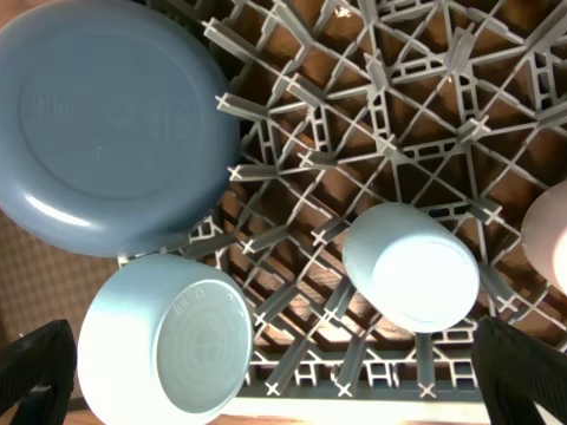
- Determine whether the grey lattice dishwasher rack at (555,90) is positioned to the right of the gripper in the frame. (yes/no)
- Yes
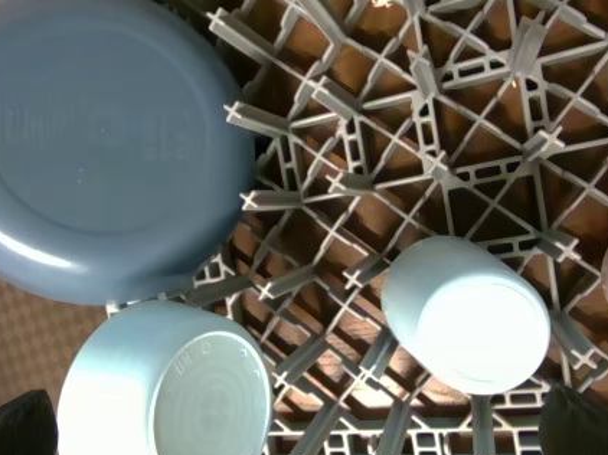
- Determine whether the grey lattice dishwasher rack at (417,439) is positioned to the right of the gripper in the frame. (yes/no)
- Yes
